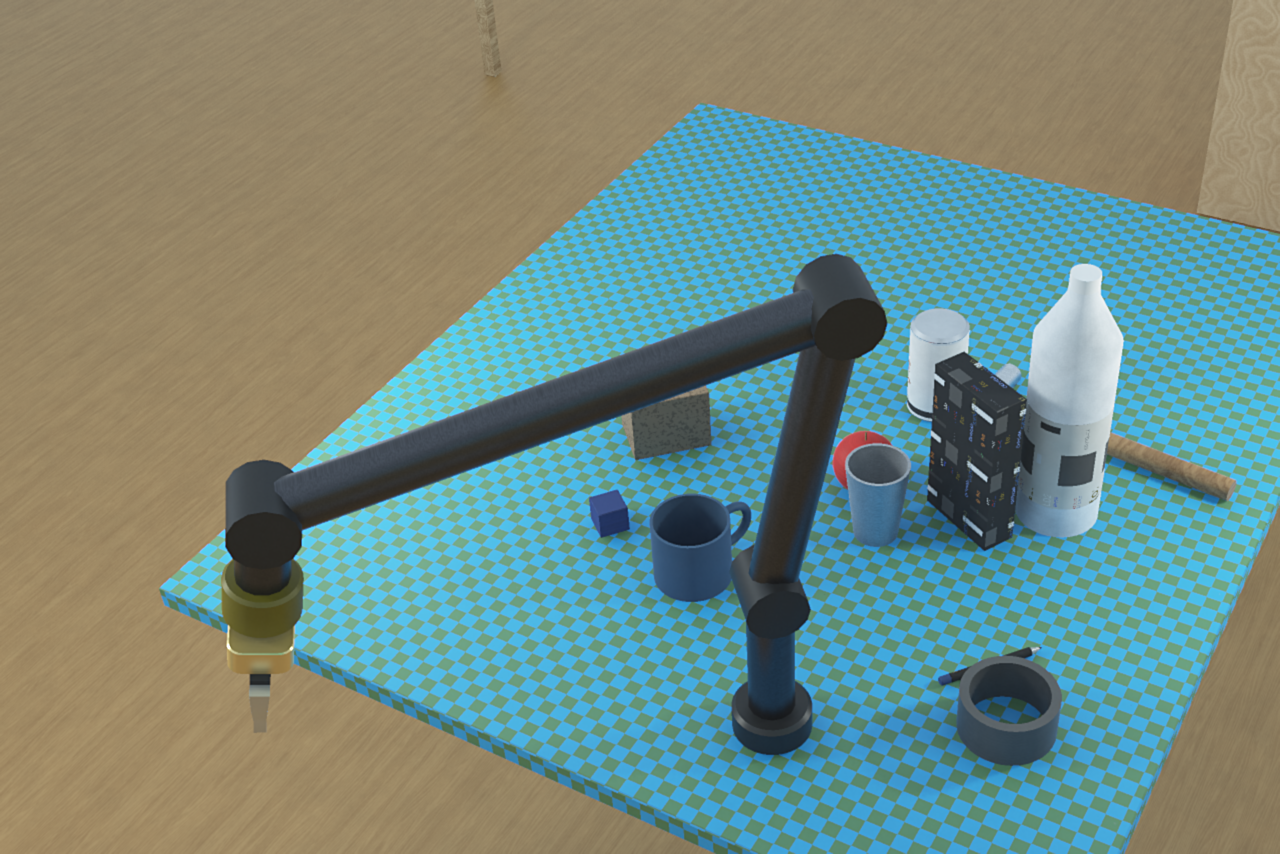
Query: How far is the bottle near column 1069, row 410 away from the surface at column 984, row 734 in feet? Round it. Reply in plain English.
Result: Around 1 ft.
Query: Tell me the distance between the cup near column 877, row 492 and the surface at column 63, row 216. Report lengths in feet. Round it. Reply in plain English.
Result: Best guess: 10 ft.
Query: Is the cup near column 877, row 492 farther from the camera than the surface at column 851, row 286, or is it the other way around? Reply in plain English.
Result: the cup near column 877, row 492
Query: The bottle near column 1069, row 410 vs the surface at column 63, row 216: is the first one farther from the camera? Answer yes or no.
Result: no
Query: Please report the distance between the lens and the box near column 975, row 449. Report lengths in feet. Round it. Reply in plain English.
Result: It's roughly 6 ft from the lens.
